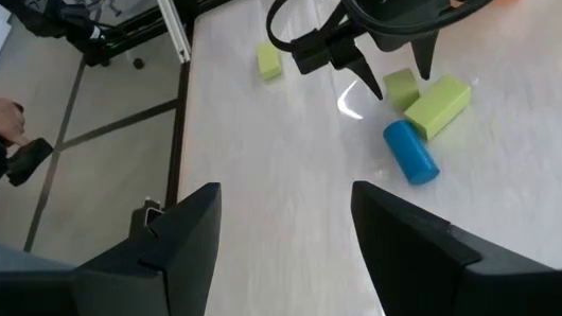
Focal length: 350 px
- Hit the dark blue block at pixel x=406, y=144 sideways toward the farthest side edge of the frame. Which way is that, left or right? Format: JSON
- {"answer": "left"}
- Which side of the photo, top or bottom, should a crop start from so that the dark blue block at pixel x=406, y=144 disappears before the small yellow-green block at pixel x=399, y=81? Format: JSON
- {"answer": "bottom"}
